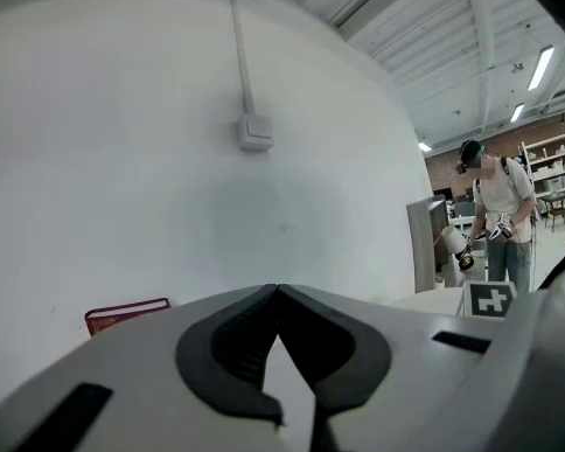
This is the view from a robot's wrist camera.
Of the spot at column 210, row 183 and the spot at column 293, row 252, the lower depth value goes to the spot at column 210, row 183.
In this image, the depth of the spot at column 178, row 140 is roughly 327 millimetres.
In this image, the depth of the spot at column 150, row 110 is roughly 286 millimetres.
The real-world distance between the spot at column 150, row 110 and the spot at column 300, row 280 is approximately 579 millimetres.
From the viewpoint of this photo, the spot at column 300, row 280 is 493 millimetres away.
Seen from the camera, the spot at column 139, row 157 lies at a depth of 283 millimetres.
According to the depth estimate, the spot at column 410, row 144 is 1295 millimetres from the camera.
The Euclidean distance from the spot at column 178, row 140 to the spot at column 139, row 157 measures 92 millimetres.
